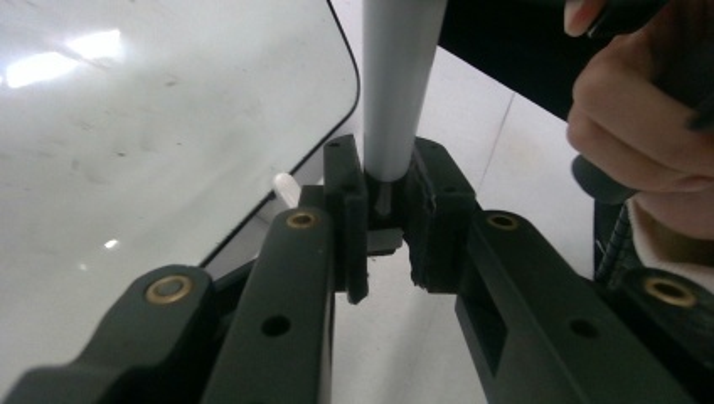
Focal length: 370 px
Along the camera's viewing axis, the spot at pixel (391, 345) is 19.1 cm out.
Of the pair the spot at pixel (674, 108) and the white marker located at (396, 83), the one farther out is the spot at pixel (674, 108).
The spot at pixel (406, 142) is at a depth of 8.6 cm.
